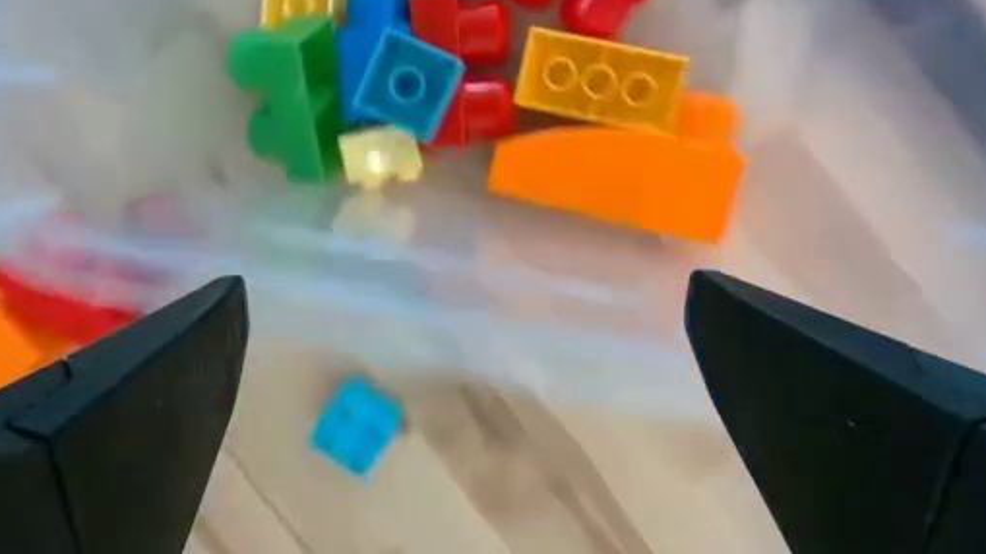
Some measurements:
I'd like to know the width of the small blue block at <363, 415>. Use a full sentence.
The small blue block at <363, 415> has a width of 1.2 in.
Please tell me the depth of the small blue block at <363, 415> as seen from the camera. Use a full sentence.
The small blue block at <363, 415> appears at a camera distance of 11.3 in.
